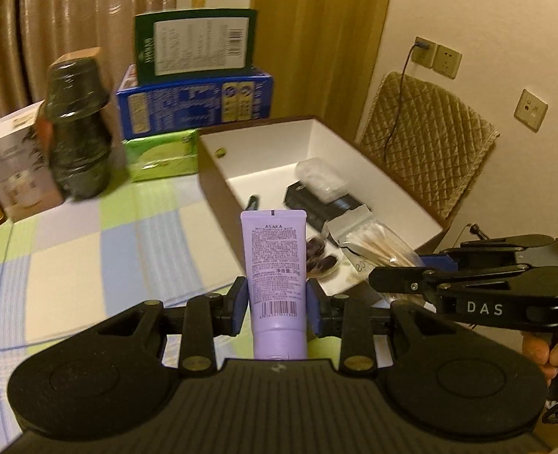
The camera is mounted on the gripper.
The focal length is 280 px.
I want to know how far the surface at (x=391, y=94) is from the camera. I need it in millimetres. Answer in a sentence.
That's 761 millimeters.
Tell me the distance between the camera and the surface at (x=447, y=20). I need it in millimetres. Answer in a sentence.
I'd estimate 519 millimeters.
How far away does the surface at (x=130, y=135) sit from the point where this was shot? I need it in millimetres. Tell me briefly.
Close to 424 millimeters.
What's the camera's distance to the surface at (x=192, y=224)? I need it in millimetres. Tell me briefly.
Maybe 443 millimeters.
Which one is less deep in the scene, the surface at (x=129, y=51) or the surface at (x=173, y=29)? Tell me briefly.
The surface at (x=173, y=29).
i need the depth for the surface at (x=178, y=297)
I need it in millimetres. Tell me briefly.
Maybe 351 millimeters.
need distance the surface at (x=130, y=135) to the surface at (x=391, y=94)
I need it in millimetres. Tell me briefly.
Roughly 757 millimeters.
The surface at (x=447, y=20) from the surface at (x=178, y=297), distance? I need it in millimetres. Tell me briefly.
Around 957 millimeters, point to point.
